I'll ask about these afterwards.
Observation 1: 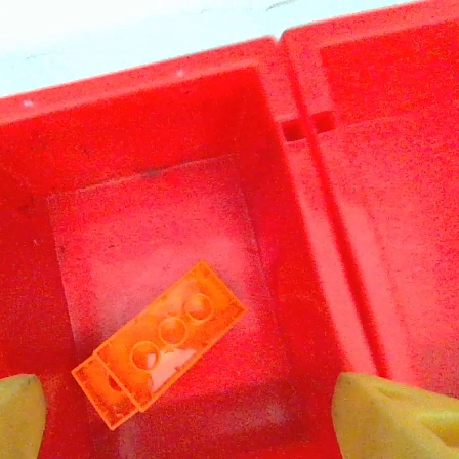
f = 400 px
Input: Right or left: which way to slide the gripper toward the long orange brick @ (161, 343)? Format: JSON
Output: {"value": "left"}
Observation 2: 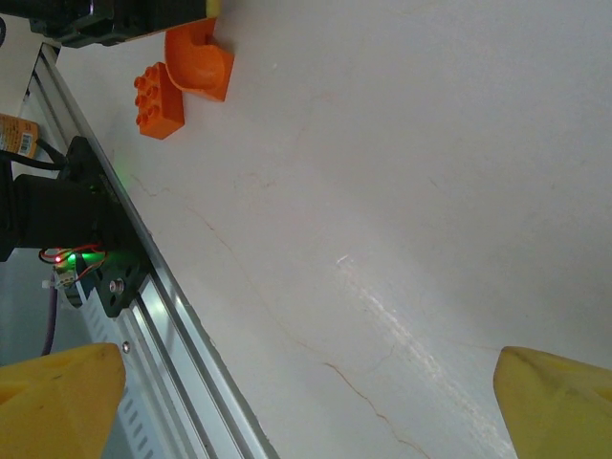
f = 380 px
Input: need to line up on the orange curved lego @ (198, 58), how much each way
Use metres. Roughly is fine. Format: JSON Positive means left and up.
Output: {"left_m": 0.08, "up_m": 0.06}
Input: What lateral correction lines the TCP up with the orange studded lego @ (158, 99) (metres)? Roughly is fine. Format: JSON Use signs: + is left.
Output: {"left_m": 0.11}
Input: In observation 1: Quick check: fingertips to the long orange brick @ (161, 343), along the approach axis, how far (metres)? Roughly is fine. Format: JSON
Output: {"value_m": 0.07}
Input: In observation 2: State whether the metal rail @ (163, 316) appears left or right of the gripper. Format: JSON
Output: {"value": "left"}
